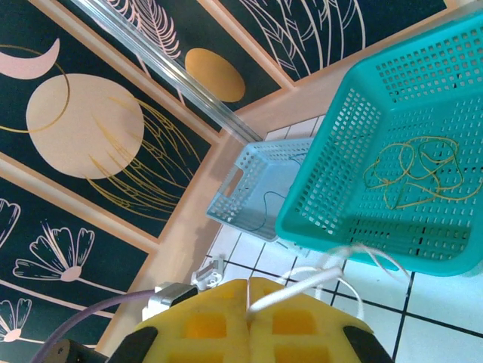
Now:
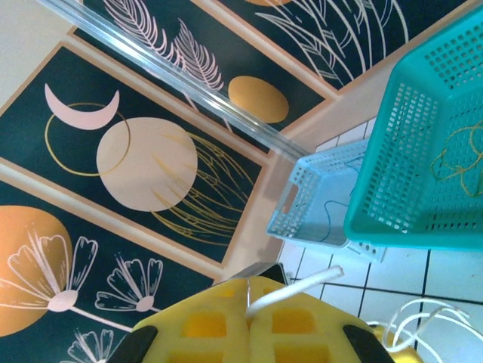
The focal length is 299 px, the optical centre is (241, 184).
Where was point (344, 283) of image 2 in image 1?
[271, 272]
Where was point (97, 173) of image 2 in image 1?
[26, 130]
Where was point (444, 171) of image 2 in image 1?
[373, 180]
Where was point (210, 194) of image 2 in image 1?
[153, 167]
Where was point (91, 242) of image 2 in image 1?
[13, 205]
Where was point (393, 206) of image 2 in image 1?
[324, 207]
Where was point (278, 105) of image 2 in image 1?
[235, 85]
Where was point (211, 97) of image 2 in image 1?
[166, 64]
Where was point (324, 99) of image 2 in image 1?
[280, 88]
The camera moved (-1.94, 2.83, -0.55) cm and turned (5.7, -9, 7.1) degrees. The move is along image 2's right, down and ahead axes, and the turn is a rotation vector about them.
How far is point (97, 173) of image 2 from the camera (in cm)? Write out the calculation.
Same point in image 1: (26, 130)
Lens distortion: small
Without the rotation = (26, 130) rotated by (-5.7, 9, -7.1) degrees = (89, 185)
Parallax in y = 185 − 173 = 12 px
Pixels from centre = 185 − 184 = 1 px
Depth = (focal length × move down − pixels from centre × move ahead) / parallax = (299 × 2.83 − 1 × (-0.55)) / 12 = (846.17 − (-0.55)) / 12 = 846.72 / 12 = 70.6 cm
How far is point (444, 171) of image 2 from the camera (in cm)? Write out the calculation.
Same point in image 1: (373, 180)
Lens distortion: small
Without the rotation = (373, 180) rotated by (-5.7, 9, -7.1) degrees = (434, 190)
Parallax in y = 190 − 171 = 19 px
Pixels from centre = 190 − 184 = 6 px
Depth = (focal length × move down − pixels from centre × move ahead) / parallax = (299 × 2.83 − 6 × (-0.55)) / 19 = (846.17 − (-3.3)) / 19 = 849.47 / 19 = 44.7 cm
